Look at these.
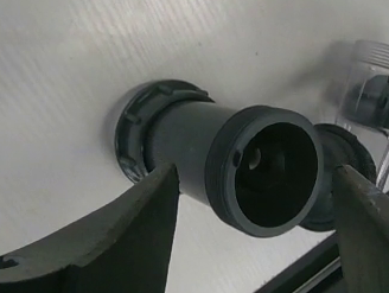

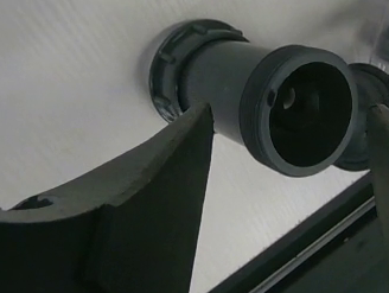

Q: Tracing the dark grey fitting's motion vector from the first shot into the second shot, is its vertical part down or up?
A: Up.
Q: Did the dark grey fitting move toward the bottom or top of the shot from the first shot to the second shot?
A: Top.
